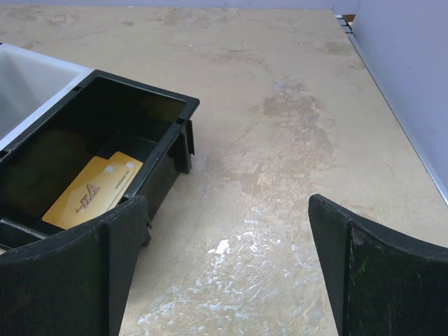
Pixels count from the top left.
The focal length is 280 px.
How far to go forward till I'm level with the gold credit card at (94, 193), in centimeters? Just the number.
7.7
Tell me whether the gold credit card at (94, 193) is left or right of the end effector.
left
